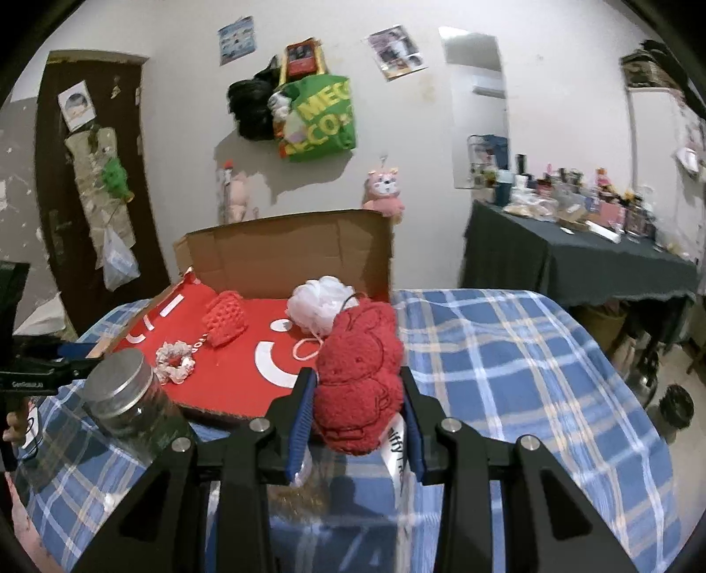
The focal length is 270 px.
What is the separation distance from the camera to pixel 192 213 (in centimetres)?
126.8

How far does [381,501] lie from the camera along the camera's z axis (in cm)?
15.8

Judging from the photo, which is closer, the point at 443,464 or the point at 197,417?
the point at 443,464

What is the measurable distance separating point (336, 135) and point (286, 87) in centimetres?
31.6

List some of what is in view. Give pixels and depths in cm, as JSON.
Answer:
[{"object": "red fluffy towel toy", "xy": [360, 375], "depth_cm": 9.9}, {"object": "white scrunchie", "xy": [174, 359], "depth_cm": 27.8}, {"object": "wall", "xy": [318, 119], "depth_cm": 87.3}]

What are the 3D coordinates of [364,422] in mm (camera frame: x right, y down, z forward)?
(4, 41, 90)

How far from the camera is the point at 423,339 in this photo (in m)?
0.320

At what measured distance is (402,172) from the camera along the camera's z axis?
1103 millimetres

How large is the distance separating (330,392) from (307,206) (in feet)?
4.100

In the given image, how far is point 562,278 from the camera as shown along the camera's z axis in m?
0.581

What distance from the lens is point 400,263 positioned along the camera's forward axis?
133.0 cm

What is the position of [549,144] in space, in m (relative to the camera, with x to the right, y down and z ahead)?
(0.978, -0.811, 0.903)

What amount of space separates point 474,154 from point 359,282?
3.648 m

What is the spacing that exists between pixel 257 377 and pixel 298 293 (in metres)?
0.111

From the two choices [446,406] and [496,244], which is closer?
[446,406]

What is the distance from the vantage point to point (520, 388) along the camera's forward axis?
231mm

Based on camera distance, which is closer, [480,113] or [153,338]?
[153,338]

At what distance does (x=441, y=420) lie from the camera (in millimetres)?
82
